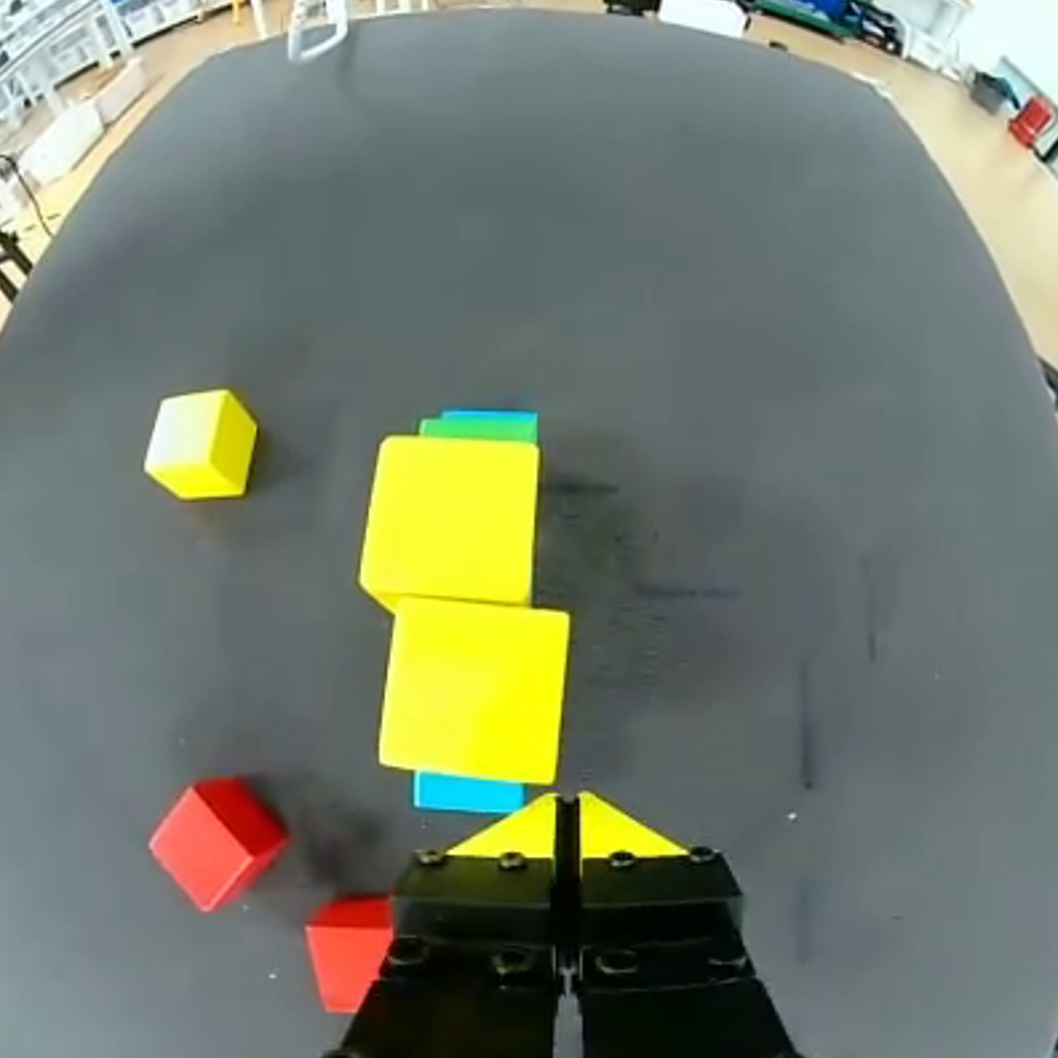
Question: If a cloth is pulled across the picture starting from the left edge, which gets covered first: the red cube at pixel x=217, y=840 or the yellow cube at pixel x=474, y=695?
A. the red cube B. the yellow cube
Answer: A

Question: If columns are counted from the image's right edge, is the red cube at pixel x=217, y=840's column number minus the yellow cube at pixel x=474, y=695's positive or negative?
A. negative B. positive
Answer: B

